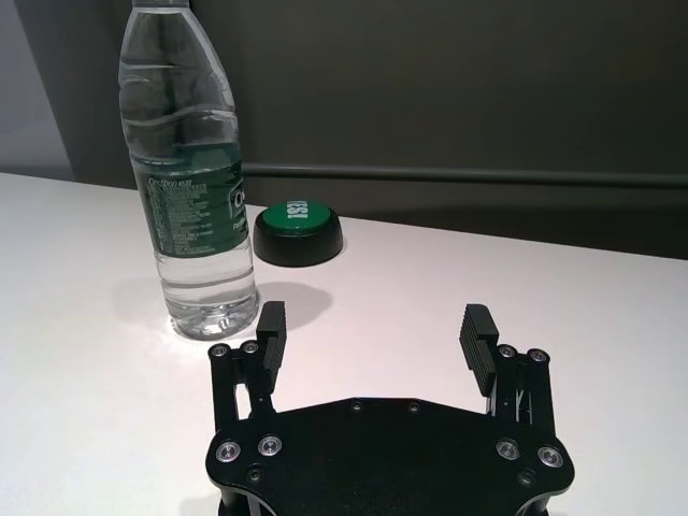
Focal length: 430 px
i need the depth for pixel (532, 83)
Answer in a sentence. Measured from the camera, pixel (532, 83) is 0.796 m away.
Going by depth from the camera, is pixel (453, 439) the nearer one relative to pixel (319, 47)? yes
From the camera's point of view, is pixel (30, 143) or pixel (209, 240) farther away? Answer in a sentence. When pixel (209, 240) and pixel (30, 143) are compared by camera distance, the farther is pixel (30, 143).
Report the depth value at pixel (157, 416). Answer in a sentence. In this image, the depth of pixel (157, 416) is roughly 0.237 m.
